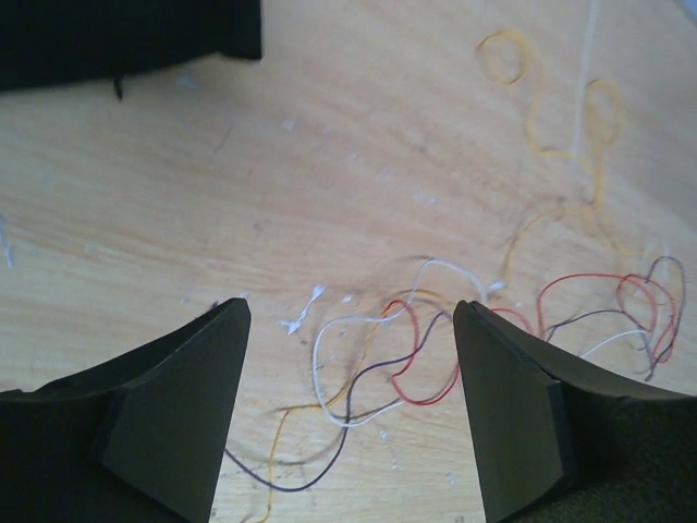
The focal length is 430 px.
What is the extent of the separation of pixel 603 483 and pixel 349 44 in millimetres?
313

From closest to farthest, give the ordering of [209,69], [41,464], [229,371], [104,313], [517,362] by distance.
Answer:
[41,464] → [517,362] → [229,371] → [104,313] → [209,69]

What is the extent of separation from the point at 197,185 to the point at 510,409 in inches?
8.52

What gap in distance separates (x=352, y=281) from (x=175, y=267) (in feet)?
0.39

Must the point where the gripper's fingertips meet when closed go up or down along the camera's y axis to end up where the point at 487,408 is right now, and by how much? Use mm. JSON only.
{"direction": "down", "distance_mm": 20}

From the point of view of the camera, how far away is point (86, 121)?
22.3 cm

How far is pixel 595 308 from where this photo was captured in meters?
0.47

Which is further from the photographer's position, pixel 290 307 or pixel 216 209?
pixel 290 307

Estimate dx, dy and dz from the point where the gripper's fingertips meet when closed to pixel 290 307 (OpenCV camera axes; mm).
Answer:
(-33, 12, 133)

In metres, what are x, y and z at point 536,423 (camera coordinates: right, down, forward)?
(0.036, 0.031, 0.081)

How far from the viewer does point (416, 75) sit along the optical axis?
13.42 inches

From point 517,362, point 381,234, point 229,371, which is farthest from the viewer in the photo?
point 381,234

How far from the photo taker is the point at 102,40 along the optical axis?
0.21m

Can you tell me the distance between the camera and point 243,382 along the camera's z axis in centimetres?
26.5

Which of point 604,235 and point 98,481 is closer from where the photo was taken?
point 98,481

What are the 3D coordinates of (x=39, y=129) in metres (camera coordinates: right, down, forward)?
(-0.156, -0.067, 0.212)

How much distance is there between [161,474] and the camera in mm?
83

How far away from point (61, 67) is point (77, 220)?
0.248 ft

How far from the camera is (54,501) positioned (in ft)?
0.19

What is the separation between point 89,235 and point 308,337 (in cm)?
14.3

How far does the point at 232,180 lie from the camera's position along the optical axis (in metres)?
0.26

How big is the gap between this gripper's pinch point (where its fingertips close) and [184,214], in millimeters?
141

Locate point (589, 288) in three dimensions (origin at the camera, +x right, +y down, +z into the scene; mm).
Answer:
(264, 28, 465)

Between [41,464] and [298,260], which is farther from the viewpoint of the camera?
[298,260]

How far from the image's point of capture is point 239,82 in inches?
10.46

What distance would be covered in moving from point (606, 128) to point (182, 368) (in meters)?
0.55

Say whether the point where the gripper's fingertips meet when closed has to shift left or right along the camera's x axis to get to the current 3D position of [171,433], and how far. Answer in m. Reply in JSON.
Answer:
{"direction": "left", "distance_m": 0.030}
